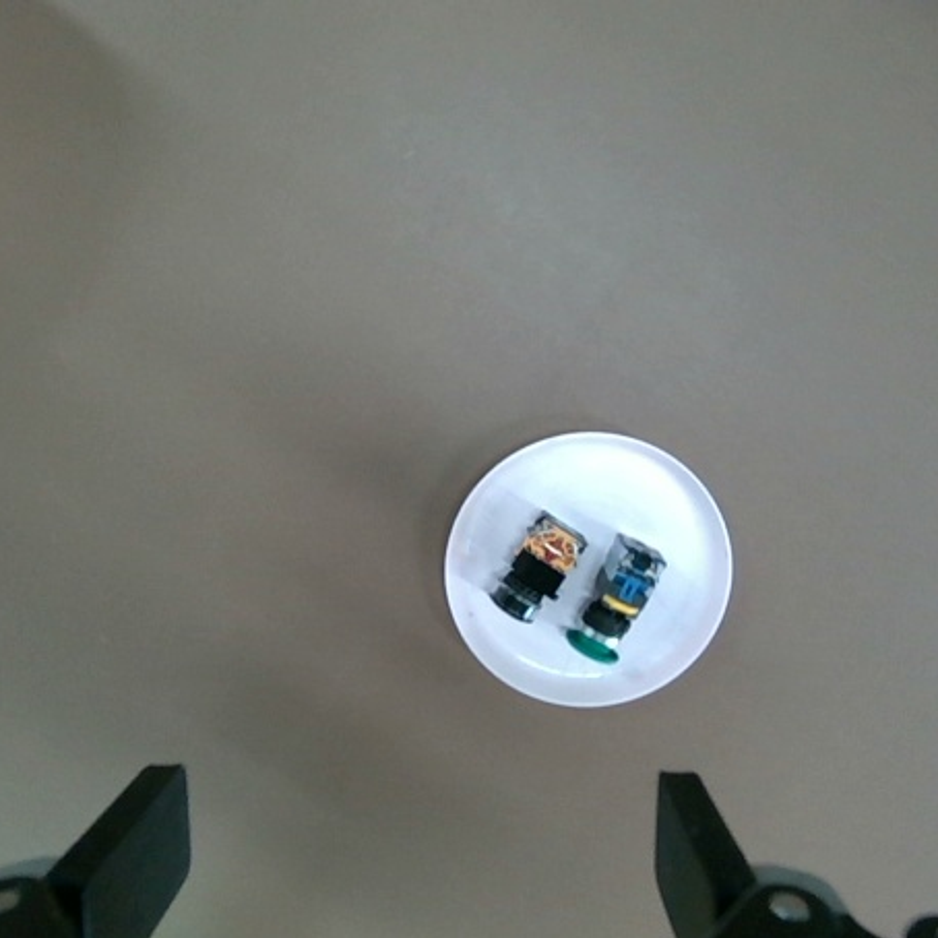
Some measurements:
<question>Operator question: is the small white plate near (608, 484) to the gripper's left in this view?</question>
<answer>nope</answer>
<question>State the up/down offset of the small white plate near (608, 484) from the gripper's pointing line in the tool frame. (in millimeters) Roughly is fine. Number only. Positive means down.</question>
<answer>-28</answer>
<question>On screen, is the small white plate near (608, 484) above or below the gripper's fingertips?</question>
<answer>above</answer>
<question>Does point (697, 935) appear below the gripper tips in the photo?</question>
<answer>yep</answer>
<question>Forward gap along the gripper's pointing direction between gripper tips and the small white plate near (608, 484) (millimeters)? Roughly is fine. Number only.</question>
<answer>363</answer>
